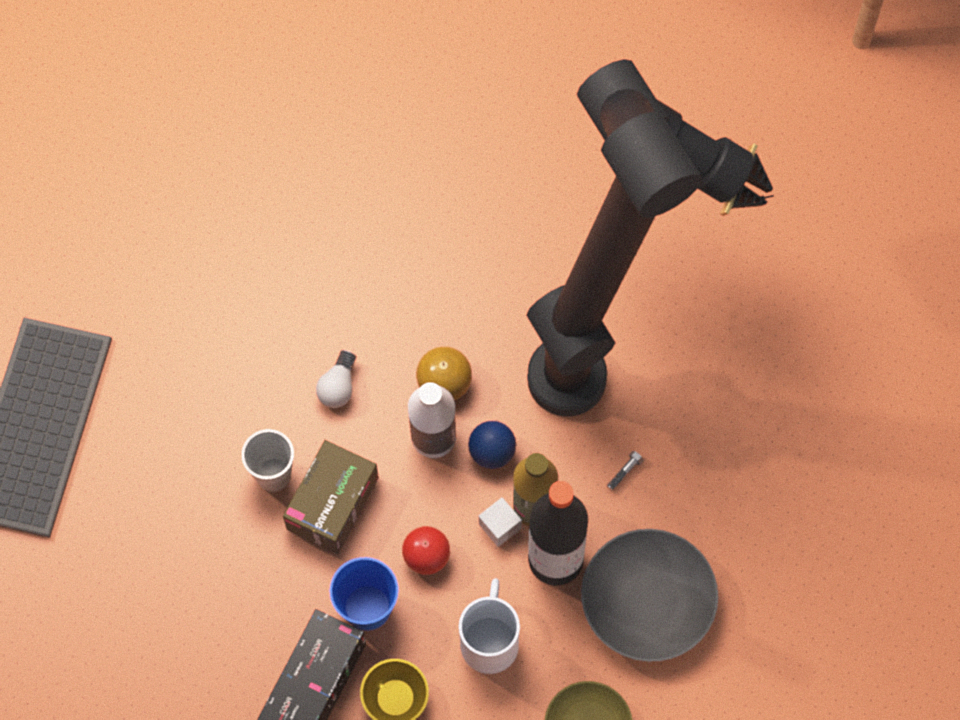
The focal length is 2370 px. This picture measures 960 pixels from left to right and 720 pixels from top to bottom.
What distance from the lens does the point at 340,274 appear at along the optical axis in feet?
11.139

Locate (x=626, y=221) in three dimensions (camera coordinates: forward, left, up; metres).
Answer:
(2.841, -0.175, 0.166)

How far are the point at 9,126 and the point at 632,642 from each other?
118.6 cm

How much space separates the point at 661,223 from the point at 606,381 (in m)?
0.268

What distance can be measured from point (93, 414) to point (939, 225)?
1235 mm

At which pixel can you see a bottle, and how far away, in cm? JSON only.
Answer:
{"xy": [532, 483], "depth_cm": 311.8}

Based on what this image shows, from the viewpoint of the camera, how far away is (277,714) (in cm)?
309.8

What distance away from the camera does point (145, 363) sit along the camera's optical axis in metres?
3.349

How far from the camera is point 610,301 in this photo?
3035 millimetres

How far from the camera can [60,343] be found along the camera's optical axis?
3346mm

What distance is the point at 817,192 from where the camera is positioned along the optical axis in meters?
3.436

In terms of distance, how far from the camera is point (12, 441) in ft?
10.798

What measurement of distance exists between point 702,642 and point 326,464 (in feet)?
1.846

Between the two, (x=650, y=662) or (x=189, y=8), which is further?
(x=189, y=8)

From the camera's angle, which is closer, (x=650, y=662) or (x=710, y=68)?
(x=650, y=662)

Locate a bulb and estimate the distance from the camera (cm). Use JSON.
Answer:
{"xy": [337, 381], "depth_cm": 328.4}

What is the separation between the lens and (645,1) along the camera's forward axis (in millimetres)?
3548

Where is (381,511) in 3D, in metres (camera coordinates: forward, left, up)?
(3.269, 0.136, -0.209)

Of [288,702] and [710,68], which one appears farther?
[710,68]
